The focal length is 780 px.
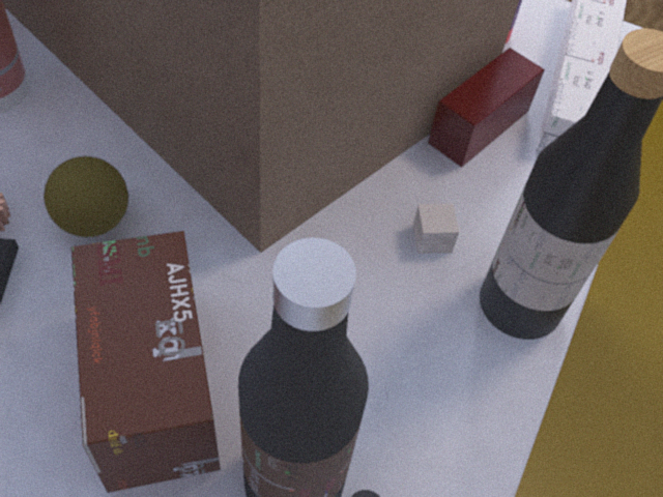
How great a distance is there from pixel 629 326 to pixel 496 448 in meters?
1.062

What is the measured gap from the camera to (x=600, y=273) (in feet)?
4.975

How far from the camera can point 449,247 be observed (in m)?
0.569

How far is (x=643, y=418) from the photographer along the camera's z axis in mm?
1347

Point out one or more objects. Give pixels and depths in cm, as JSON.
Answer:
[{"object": "block", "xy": [485, 106], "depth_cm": 59.6}, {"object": "bottle", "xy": [576, 198], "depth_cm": 42.0}, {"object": "box", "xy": [141, 362], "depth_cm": 42.2}]

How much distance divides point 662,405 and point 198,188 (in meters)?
1.082

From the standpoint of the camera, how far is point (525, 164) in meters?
0.631

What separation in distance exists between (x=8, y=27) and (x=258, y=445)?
40.2 cm

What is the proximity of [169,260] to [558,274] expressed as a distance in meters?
0.233

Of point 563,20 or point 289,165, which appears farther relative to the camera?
point 563,20

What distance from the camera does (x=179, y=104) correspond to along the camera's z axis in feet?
1.719

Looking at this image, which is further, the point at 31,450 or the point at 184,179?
the point at 184,179

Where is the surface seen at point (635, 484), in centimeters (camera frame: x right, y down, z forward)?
(49.9, 38.7, 127.9)

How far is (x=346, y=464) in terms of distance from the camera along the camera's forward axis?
1.302ft

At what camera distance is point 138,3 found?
486 millimetres

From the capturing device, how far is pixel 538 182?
436 mm

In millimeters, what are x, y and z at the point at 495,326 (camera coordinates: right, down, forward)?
(114, 54, 540)

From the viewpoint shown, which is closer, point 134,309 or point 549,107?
point 134,309
